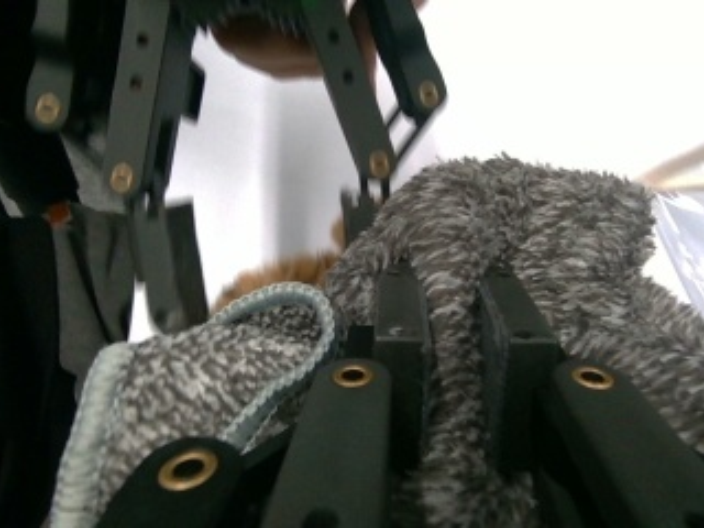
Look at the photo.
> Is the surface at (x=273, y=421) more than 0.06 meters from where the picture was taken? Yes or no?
yes
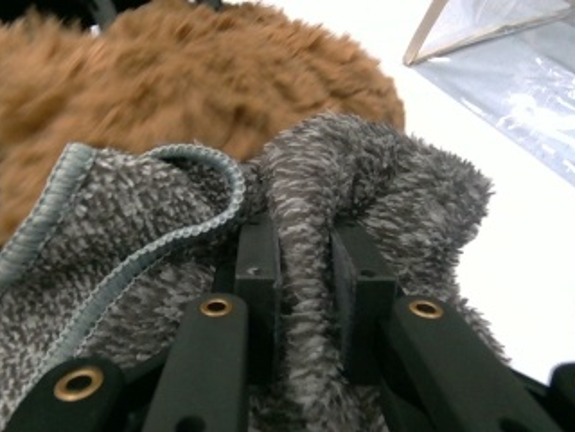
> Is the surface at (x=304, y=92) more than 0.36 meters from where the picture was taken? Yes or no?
no
